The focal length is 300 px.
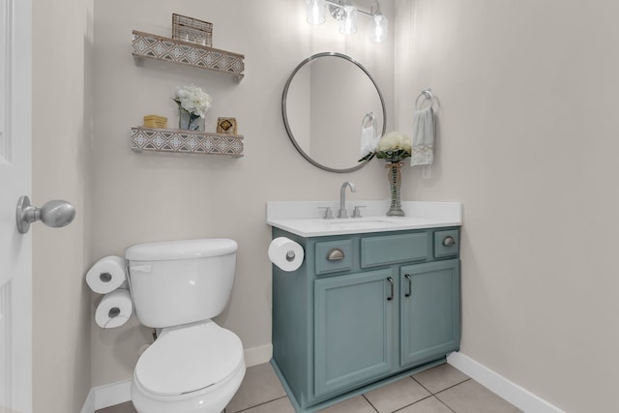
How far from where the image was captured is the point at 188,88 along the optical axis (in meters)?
1.48

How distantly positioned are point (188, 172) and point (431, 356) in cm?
166

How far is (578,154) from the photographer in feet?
4.09

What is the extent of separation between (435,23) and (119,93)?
6.14 feet

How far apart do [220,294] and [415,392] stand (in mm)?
1112

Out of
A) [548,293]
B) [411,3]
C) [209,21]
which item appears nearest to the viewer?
[548,293]

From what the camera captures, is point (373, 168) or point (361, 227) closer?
point (361, 227)

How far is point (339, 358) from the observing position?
4.66ft

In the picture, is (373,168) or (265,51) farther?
(373,168)

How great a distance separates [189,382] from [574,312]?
1.54 m

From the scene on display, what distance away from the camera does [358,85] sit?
2096 mm

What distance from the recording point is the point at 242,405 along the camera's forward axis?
57.7 inches

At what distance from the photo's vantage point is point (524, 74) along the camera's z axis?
1438 millimetres

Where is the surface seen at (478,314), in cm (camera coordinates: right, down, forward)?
(93, 60, 167)

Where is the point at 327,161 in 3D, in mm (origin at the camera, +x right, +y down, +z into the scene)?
(116, -296, 1975)

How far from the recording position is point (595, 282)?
3.98 ft

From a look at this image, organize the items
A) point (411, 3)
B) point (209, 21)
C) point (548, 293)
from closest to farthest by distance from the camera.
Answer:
point (548, 293) → point (209, 21) → point (411, 3)

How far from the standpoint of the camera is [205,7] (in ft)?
5.39

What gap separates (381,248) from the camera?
4.93ft

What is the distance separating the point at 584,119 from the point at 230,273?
167 cm

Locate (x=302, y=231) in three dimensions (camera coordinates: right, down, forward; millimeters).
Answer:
(-32, 112, 1350)

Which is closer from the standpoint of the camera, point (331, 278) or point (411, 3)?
point (331, 278)

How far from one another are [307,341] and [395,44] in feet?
6.93
